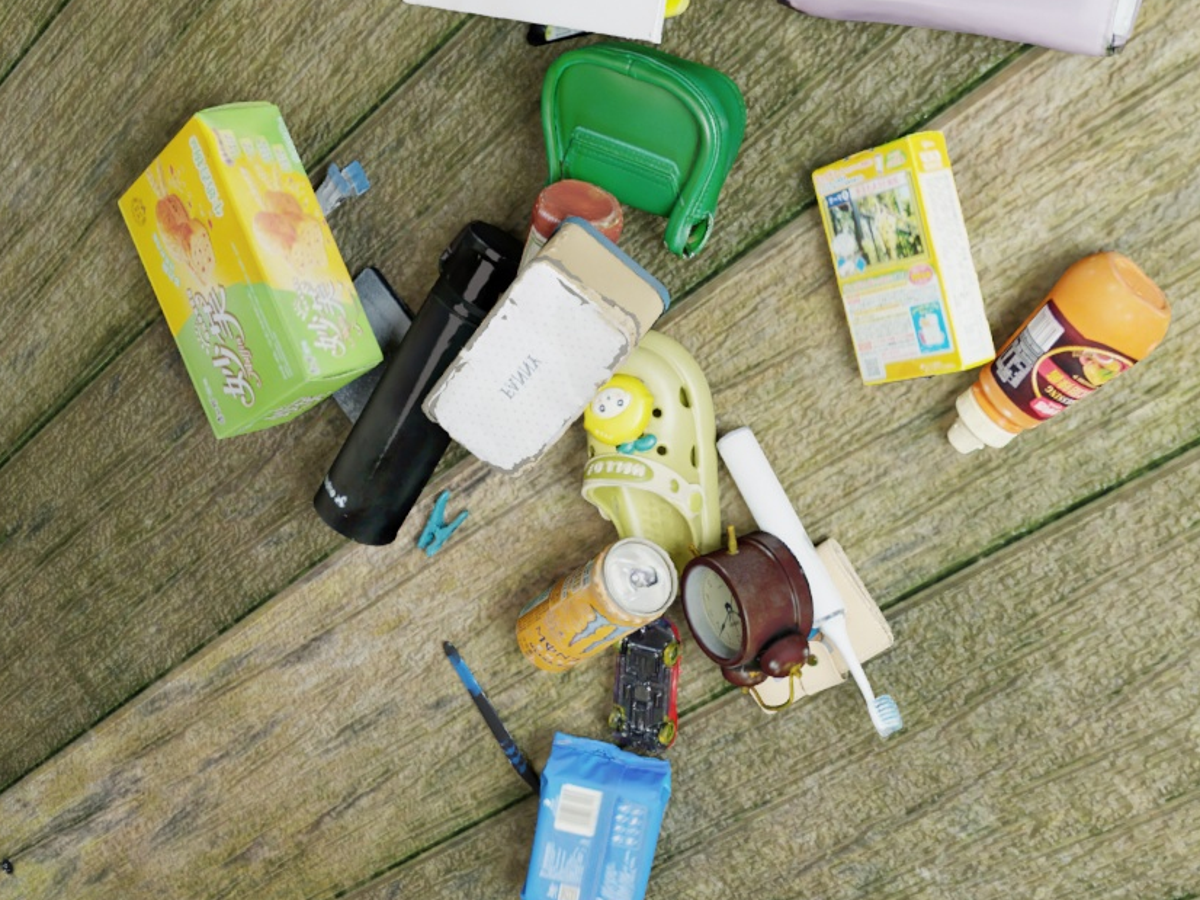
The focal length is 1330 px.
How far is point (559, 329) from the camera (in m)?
0.808
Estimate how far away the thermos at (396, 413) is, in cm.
96.6
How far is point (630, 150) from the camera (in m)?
0.830
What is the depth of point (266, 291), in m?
0.968
